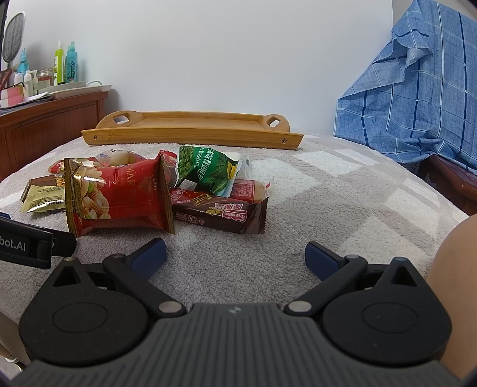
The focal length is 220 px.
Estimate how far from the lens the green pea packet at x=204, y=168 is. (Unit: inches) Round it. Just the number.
7

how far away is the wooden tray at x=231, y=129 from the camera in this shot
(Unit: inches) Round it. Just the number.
13

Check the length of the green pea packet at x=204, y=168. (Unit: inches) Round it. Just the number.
2

